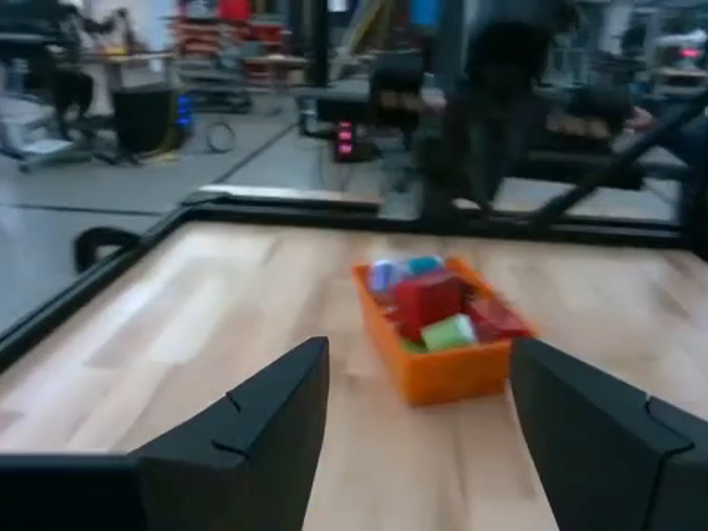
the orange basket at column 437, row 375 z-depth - 351 millimeters.
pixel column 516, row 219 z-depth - 680 millimeters.
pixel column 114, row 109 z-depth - 3744 millimeters.
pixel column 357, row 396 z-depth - 374 millimeters.
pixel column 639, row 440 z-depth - 60 millimeters.
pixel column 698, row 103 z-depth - 583 millimeters.
